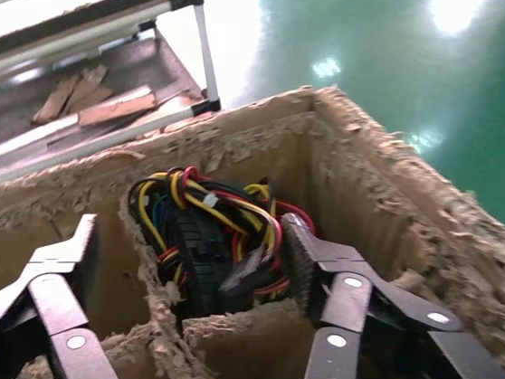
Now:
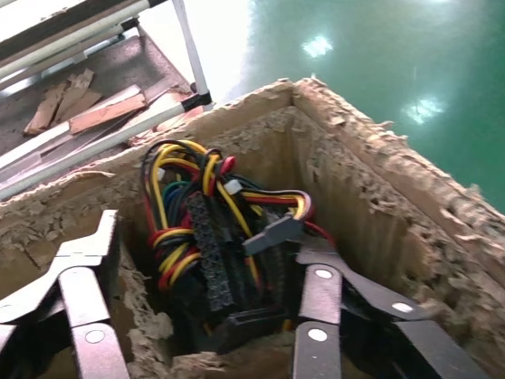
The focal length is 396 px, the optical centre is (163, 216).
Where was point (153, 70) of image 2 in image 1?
[166, 72]
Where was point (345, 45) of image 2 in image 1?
[352, 69]
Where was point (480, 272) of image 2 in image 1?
[468, 266]
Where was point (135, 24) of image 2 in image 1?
[152, 26]
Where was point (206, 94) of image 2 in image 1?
[216, 101]
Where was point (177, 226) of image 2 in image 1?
moved
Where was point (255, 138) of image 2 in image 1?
[275, 138]
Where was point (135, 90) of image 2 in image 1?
[146, 90]
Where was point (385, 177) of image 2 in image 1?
[393, 180]
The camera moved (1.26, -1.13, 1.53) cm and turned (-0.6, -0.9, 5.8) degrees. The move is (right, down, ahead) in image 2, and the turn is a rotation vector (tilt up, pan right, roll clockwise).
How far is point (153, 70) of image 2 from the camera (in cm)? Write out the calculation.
In image 1: (166, 72)
Lens distortion: small
Corrected for the turn = (166, 72) rotated by (0.6, 0.9, -5.8) degrees = (157, 67)
Disparity in x = 157 - 153 = 4 px, too small to triangulate
Depth ≈ 131.9 cm
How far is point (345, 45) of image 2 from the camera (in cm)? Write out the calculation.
In image 1: (352, 69)
Lens distortion: small
Corrected for the turn = (352, 69) rotated by (0.6, 0.9, -5.8) degrees = (344, 44)
Disparity in x = 344 - 345 = -1 px, too small to triangulate
Depth ≈ 178.9 cm
